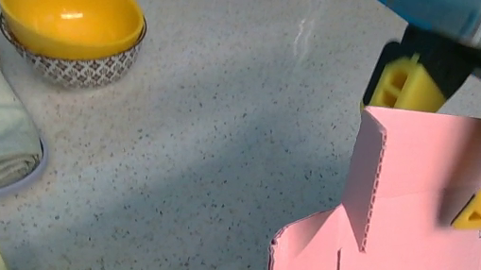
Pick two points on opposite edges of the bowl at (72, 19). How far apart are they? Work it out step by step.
Real size: about 11.0 cm
Edges: (2, 11), (142, 11)
Size in pixels = 142 - 2 = 140 px
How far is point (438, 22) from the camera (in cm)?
12.9
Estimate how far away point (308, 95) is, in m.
0.436
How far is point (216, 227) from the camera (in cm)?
30.7
